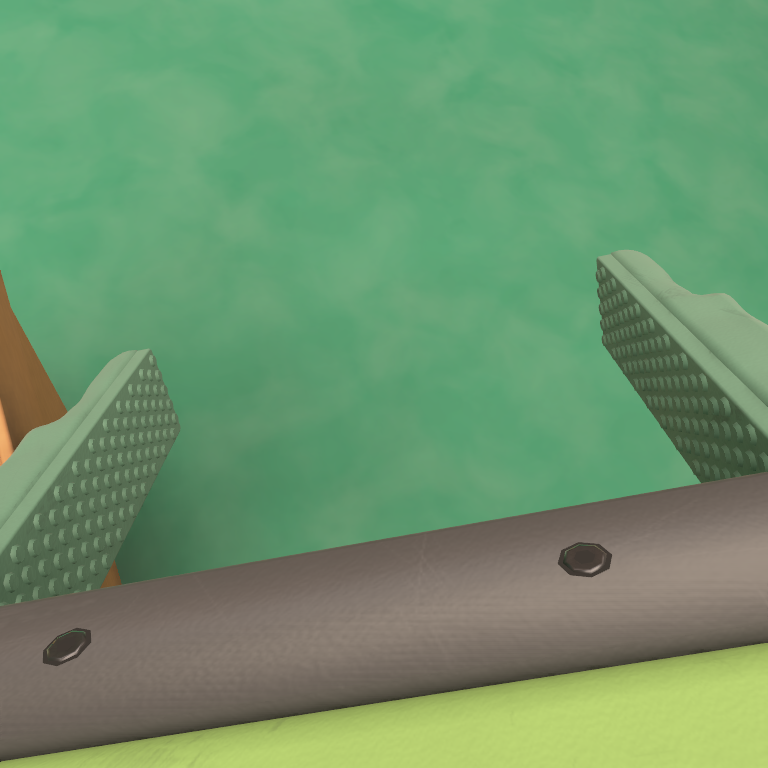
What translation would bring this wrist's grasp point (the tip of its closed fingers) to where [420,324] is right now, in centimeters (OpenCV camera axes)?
(2.2, -2.4, 23.2)

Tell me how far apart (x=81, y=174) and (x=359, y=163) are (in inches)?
6.49

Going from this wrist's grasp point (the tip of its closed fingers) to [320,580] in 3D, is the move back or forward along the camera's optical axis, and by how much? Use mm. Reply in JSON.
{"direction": "back", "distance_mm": 113}

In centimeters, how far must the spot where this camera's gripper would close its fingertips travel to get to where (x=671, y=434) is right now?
7.4

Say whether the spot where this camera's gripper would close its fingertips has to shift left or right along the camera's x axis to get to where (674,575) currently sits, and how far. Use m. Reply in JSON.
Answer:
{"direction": "right", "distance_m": 0.027}

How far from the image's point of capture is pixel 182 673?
0.065m

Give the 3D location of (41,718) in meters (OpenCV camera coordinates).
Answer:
(-0.030, 0.029, 0.064)

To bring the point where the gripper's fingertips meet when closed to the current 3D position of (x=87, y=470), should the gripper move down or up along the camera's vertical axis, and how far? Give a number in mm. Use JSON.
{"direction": "down", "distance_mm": 26}

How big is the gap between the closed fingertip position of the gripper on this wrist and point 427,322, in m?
0.236

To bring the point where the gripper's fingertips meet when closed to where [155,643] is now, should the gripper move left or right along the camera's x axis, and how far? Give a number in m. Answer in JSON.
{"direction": "left", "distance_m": 0.020}

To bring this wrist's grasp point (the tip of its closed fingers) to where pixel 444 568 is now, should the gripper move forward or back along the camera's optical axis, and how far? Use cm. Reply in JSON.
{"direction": "back", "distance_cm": 11.5}

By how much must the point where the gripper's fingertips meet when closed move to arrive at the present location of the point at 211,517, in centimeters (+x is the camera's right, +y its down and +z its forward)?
(-8.1, 7.3, 16.5)

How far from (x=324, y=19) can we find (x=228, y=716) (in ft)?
1.763

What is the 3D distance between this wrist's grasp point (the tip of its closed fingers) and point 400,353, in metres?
0.222

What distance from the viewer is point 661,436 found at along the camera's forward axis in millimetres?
410

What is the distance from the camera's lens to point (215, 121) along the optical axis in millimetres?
460

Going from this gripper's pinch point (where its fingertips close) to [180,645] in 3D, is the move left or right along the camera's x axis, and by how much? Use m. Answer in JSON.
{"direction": "left", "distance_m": 0.017}

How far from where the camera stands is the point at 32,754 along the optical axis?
6.3cm

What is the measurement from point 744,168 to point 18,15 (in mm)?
497

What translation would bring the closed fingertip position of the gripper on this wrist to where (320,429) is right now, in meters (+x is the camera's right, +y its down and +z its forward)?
(-0.031, 0.033, 0.194)
